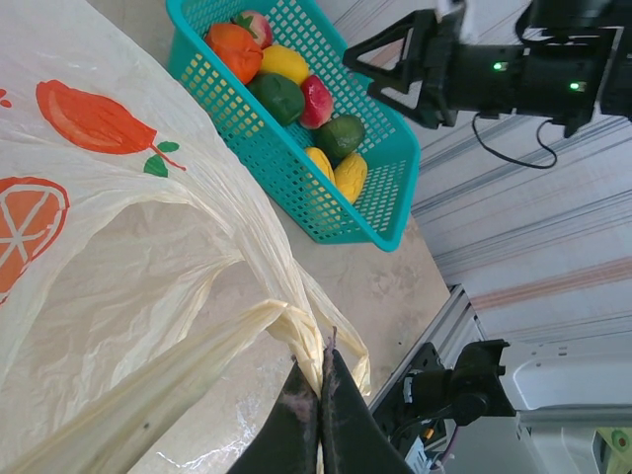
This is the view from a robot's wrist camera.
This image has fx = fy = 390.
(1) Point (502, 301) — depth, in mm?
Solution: approx. 753 mm
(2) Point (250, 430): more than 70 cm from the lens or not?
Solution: no
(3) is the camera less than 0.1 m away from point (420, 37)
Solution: no
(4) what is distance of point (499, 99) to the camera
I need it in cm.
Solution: approx. 32.7 cm
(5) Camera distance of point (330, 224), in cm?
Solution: approx. 46.9 cm
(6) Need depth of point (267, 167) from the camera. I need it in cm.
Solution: approx. 44.6 cm
